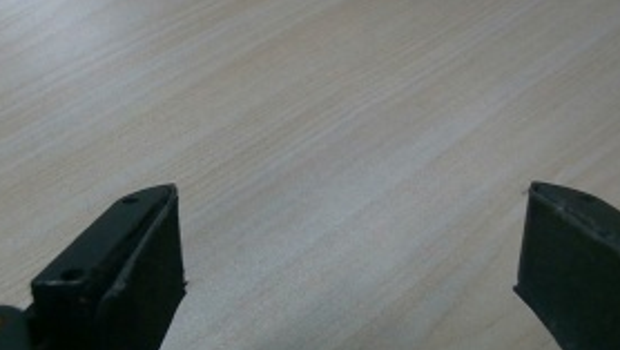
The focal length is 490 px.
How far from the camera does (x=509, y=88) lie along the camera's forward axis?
17.6 centimetres

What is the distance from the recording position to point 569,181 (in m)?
0.154

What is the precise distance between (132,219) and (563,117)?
149 mm

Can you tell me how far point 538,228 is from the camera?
8.9 cm

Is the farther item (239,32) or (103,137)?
(239,32)

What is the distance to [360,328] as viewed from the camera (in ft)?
0.433

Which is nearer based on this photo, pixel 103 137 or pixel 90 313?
pixel 90 313

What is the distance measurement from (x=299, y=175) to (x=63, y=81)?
101mm

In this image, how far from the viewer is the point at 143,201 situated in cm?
9.2

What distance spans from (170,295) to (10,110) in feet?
0.413

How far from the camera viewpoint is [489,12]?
198mm

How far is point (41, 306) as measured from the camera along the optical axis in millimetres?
67

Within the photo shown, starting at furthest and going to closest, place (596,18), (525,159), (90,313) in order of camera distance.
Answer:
(596,18)
(525,159)
(90,313)

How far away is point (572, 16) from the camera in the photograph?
195 mm

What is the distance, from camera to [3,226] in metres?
0.152

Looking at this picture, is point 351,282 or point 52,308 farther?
point 351,282

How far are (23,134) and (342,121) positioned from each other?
0.113 metres

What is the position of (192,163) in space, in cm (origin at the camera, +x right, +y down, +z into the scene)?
(-3.9, -0.4, 16.3)

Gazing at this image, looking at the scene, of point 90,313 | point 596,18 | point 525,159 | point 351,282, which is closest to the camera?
point 90,313

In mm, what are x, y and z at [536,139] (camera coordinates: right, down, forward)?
(77, -12, 163)

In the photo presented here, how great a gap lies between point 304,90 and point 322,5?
4.7 cm

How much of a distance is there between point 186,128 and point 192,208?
33 mm

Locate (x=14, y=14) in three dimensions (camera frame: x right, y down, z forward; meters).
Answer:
(-0.126, -0.068, 0.206)
